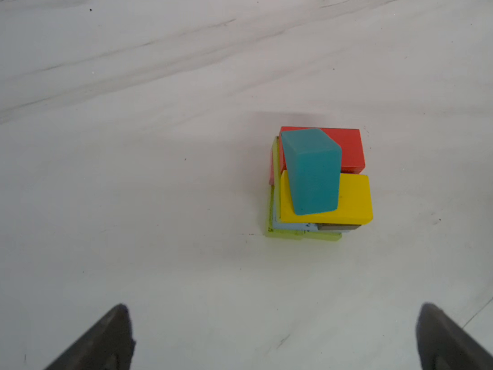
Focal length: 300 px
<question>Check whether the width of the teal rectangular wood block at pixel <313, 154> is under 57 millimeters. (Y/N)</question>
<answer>Y</answer>
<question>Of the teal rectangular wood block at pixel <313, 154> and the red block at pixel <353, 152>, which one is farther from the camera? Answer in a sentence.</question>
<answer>Of the red block at pixel <353, 152> and the teal rectangular wood block at pixel <313, 154>, the camera is farther from the red block.</answer>
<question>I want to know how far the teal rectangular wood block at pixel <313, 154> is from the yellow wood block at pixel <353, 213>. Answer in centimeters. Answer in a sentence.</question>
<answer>The straight-line distance between the teal rectangular wood block at pixel <313, 154> and the yellow wood block at pixel <353, 213> is 4.7 centimeters.</answer>
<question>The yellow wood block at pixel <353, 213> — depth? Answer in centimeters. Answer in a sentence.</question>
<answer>The yellow wood block at pixel <353, 213> is at a depth of 20.3 centimeters.</answer>
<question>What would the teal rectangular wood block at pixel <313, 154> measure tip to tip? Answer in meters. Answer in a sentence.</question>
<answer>At its longest, the teal rectangular wood block at pixel <313, 154> measures roughly 0.053 meters.</answer>
